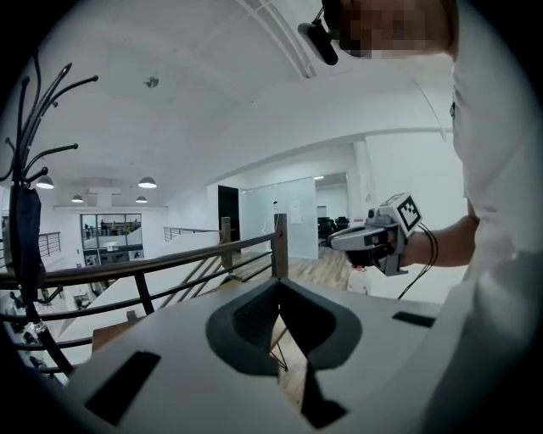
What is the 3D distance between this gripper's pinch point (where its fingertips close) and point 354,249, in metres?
0.167

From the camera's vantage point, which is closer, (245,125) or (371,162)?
(371,162)

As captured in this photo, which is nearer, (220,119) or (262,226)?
(220,119)

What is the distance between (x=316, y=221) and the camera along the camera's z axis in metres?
3.473

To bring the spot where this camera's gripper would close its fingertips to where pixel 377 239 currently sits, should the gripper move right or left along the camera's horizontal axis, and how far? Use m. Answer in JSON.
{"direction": "right", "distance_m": 0.176}

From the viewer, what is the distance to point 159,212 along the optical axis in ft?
18.000

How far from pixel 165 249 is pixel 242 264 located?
1567 millimetres

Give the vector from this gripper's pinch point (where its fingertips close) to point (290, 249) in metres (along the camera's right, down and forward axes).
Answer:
(0.520, 1.054, 3.787)

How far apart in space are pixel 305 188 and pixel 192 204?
382.1 cm

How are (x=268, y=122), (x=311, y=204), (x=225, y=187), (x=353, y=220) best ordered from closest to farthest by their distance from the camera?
(x=268, y=122) → (x=353, y=220) → (x=311, y=204) → (x=225, y=187)

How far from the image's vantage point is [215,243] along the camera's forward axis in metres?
2.543

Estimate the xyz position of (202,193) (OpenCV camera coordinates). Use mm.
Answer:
(-2193, -639, 3606)

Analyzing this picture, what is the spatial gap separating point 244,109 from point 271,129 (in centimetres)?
105.3

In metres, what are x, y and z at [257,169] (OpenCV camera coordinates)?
(-0.595, -1.638, 4.525)

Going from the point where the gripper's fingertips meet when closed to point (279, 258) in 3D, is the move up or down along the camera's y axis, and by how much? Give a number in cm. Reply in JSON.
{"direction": "down", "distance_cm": 58.6}

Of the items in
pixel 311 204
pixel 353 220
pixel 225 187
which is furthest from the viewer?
pixel 225 187

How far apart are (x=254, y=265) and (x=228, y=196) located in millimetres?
2494

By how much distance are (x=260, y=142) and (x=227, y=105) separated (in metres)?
1.352

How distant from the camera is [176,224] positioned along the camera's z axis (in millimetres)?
4876

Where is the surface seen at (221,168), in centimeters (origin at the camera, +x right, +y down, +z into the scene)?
(-114.6, -100.7, 257.6)

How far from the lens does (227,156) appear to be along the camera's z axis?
245.3 cm

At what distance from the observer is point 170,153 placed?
10.759 feet

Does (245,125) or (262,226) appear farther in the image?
(262,226)

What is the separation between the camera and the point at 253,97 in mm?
2015

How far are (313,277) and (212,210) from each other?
10.496ft

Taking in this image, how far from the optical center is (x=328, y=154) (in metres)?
3.241

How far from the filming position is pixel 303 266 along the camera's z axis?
10.000 ft
